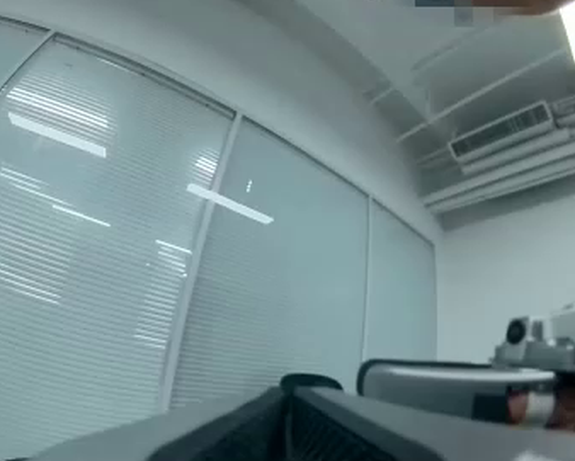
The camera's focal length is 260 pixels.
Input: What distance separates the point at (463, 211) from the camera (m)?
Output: 2.494 m
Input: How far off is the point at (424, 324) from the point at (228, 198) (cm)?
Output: 185.9 cm
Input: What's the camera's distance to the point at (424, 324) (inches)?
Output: 76.3 in
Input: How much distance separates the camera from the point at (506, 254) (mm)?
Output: 1964 mm
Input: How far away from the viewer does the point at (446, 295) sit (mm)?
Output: 2195 mm
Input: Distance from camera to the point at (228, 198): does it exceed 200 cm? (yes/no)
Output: no
